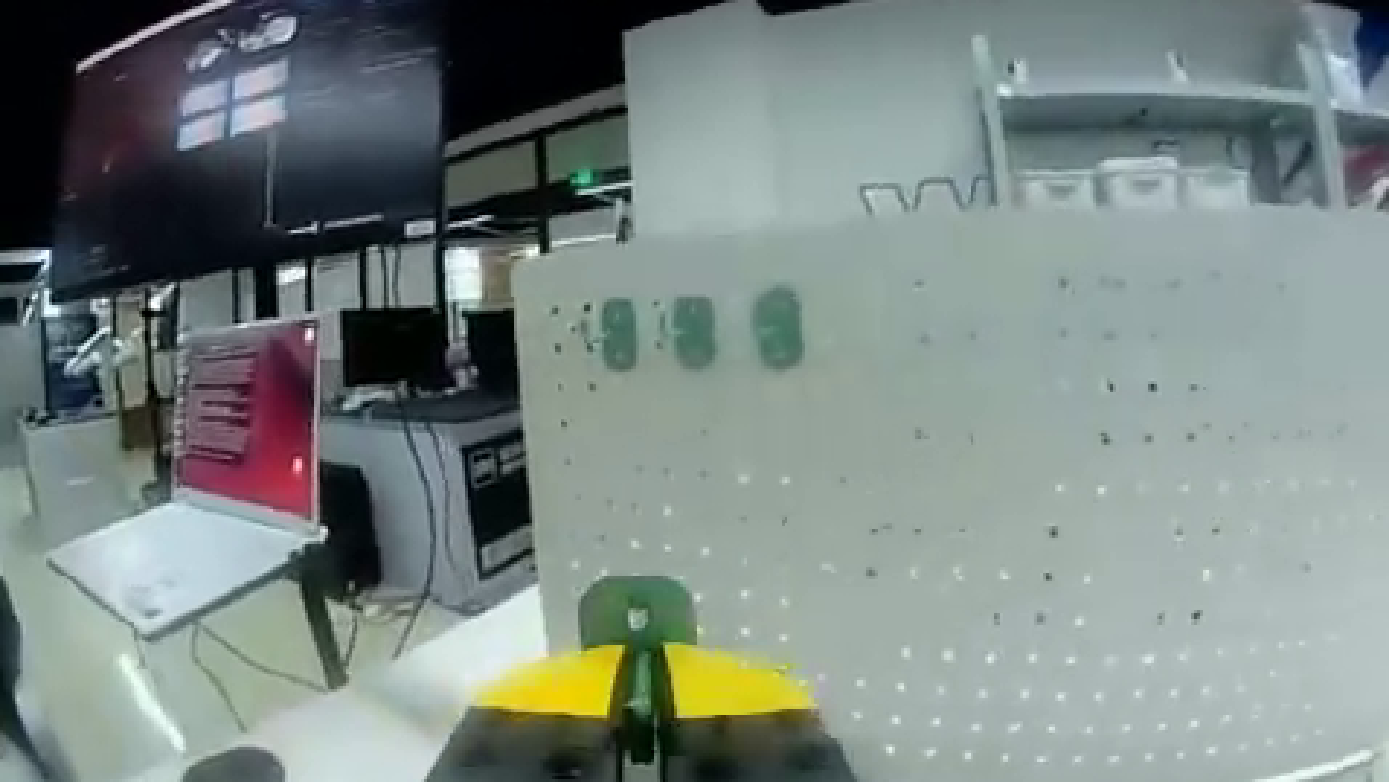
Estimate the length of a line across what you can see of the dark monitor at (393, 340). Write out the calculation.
Physical size ~ 35.3 cm
Edge pixels: (393, 309), (393, 382)
Size in the image = 382 - 309 = 73 px
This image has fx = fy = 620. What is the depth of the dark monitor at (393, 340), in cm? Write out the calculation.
Depth = focal length * physical size / size in the image = 620 * 35.3 / 73 = 299.8 cm
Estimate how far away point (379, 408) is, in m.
2.60
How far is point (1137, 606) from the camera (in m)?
0.23
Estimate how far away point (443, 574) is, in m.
2.27
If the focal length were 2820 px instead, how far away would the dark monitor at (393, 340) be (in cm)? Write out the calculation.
Depth = focal length * physical size / size in the image = 2820 * 35.3 / 73 = 1363.6 cm
